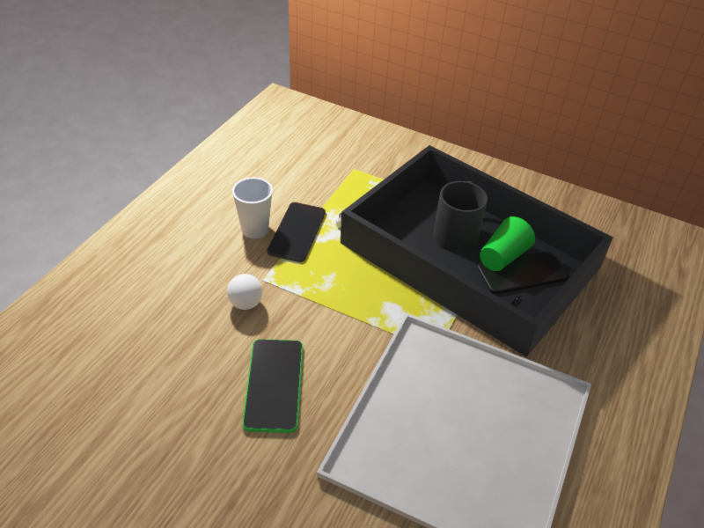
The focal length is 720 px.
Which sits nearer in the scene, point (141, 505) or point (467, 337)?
point (141, 505)

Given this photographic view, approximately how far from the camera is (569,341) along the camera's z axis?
3.757ft

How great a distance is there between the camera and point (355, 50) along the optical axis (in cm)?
159.1

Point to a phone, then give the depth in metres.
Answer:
[274, 386], 1.048 metres

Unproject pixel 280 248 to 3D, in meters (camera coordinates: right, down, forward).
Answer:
(-0.125, -0.027, 1.247)

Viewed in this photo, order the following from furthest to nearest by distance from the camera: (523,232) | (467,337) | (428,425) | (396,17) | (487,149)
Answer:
1. (487,149)
2. (396,17)
3. (523,232)
4. (467,337)
5. (428,425)

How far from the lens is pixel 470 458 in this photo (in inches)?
38.74

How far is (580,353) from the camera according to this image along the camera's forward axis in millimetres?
1128

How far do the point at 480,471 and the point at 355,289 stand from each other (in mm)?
369

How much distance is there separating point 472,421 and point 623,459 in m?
0.214

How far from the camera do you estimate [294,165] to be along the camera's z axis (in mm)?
1430

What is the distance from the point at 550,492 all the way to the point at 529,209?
519 millimetres

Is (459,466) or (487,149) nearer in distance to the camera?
(459,466)

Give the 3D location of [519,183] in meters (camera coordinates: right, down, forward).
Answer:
(0.332, -0.160, 1.422)

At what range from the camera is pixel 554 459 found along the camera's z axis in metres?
0.989

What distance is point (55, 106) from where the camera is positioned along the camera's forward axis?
263.2 centimetres

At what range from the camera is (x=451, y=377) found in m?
1.078

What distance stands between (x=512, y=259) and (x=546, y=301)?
89mm
